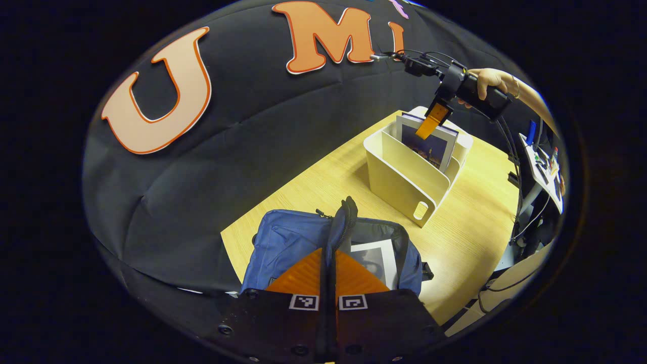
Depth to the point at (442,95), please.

20.4 centimeters

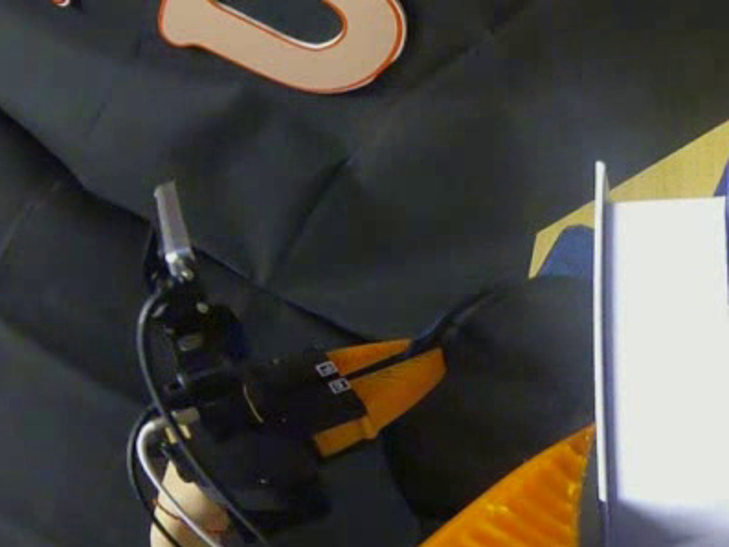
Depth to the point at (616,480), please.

11.6 centimeters

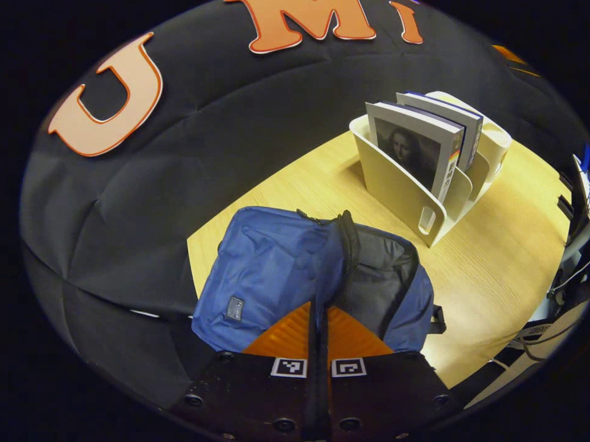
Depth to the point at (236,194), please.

54.5 centimeters

